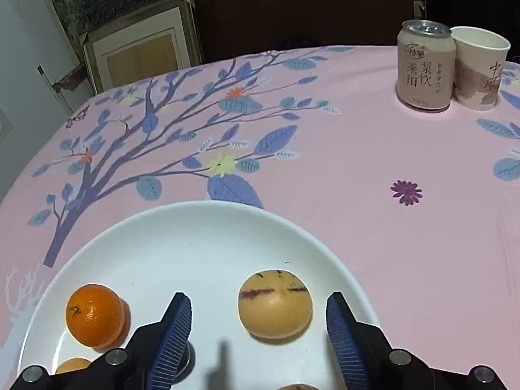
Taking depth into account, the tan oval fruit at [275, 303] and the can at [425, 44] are 27cm apart.
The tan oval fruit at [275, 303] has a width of 4cm.
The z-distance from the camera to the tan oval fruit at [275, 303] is 16cm.
